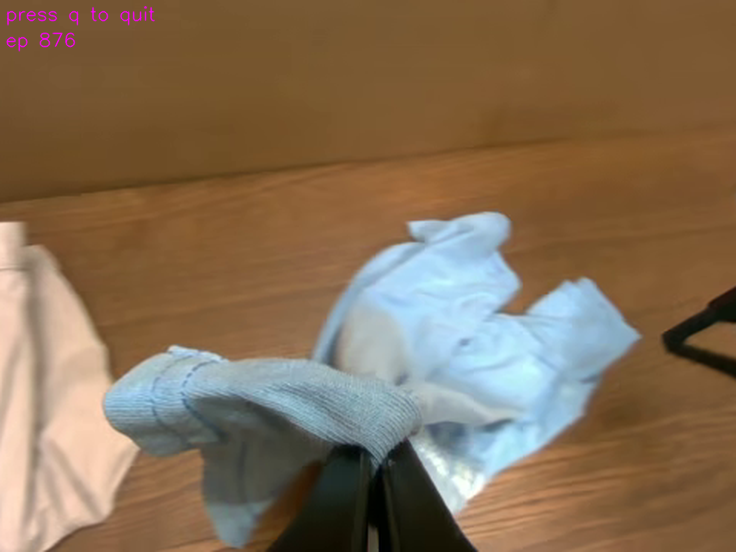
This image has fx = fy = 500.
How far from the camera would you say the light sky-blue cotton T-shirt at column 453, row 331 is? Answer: It's roughly 50.5cm from the lens.
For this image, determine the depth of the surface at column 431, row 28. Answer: Maybe 47.1cm.
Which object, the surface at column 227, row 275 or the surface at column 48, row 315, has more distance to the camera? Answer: Looks like the surface at column 227, row 275.
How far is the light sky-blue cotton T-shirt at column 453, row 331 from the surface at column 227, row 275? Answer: I'd say 24.3cm.
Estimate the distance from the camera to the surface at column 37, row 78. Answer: That's 43.0cm.
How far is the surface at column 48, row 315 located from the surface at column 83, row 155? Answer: About 17.2cm apart.
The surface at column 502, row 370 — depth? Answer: 48.9cm or so.
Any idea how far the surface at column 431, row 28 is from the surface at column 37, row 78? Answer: Approximately 35.3cm.
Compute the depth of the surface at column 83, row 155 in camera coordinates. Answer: The depth is 51.8cm.
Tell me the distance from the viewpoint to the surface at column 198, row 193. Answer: It's 57.5cm away.
